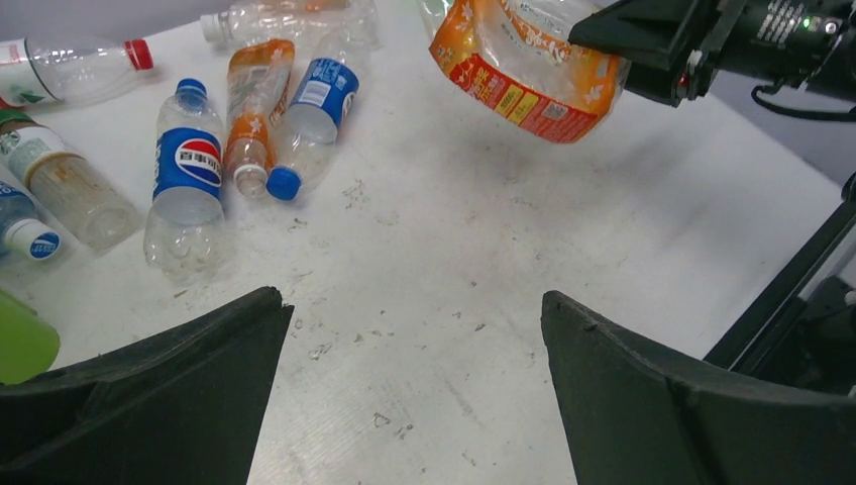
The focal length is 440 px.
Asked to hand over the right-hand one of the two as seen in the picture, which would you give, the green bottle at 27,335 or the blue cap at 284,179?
the blue cap
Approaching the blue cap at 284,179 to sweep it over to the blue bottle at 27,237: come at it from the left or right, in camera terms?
right
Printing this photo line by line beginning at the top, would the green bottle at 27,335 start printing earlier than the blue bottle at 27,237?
no
